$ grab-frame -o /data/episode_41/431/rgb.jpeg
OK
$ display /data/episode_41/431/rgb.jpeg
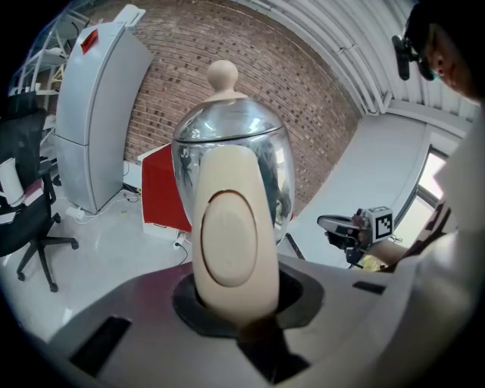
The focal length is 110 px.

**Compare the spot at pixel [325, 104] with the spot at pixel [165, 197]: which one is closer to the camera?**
The spot at pixel [165, 197]

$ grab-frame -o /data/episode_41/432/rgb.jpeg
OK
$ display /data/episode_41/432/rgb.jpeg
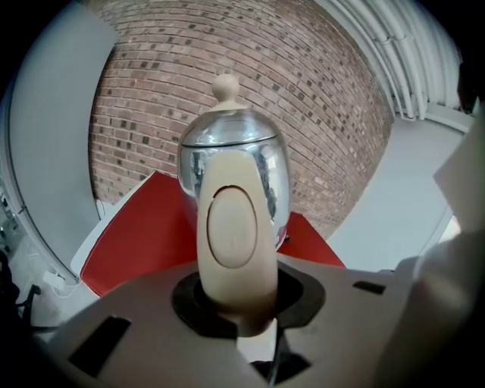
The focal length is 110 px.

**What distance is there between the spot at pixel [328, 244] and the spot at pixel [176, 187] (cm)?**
~200.0 cm

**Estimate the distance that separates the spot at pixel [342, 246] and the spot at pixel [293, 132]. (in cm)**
~165.8 cm

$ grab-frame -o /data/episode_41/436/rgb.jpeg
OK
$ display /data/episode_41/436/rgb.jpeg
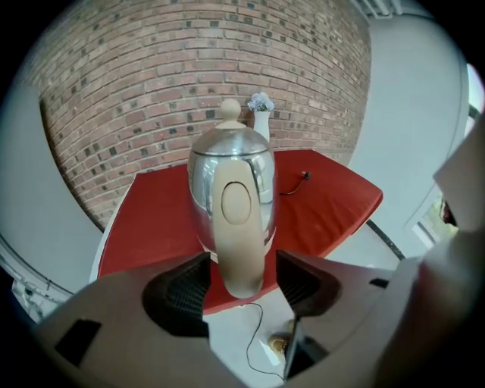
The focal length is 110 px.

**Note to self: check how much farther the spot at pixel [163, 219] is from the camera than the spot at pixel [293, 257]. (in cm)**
~20.6 cm

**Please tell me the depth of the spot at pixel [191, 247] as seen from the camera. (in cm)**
~22.5 cm

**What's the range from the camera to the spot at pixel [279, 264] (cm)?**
~8.4 cm

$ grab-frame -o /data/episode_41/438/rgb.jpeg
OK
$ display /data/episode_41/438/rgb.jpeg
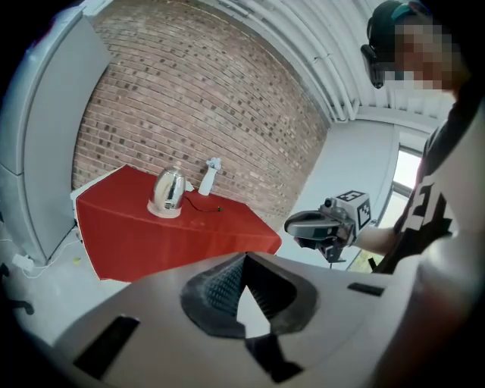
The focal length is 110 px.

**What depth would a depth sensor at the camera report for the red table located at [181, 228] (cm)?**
~44.1 cm

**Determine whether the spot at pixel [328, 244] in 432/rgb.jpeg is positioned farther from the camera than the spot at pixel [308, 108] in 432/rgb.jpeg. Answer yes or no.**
Yes

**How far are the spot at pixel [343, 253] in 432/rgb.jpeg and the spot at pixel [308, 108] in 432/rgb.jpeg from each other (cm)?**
~178.0 cm

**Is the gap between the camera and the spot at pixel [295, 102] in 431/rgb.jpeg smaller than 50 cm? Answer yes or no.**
No

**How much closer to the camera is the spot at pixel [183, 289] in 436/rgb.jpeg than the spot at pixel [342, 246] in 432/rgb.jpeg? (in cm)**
116.6 cm

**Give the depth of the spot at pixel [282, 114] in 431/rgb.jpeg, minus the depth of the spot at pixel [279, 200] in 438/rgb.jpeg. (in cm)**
-53.0 cm

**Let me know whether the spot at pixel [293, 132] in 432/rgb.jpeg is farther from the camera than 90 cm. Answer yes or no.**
No

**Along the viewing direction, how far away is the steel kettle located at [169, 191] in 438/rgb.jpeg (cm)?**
~41.5 cm

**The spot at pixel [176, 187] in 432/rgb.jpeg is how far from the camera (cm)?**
~55.2 cm

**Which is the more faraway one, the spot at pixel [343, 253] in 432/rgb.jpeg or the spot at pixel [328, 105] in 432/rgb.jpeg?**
The spot at pixel [343, 253] in 432/rgb.jpeg

